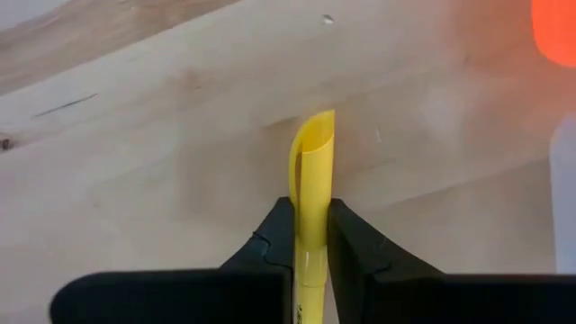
Need depth of pixel (123,32) from the camera. (Unit: cm)
Answer: 10.1 cm
Depth reading at pixel (125,156)? (Unit: cm)
Answer: 11.0 cm
How far does the camera sit from the yellow marker at pixel (312,193)? (Unit: cm)
Answer: 9.8 cm
Looking at this photo, what's the depth of pixel (353,86)? (Unit: cm)
Answer: 10.1 cm
depth of pixel (14,308)
(Unit: cm)
Answer: 12.8 cm
how far is it pixel (125,156) to the yellow marker at pixel (312,193)
(Unit: cm)
Answer: 7.2 cm
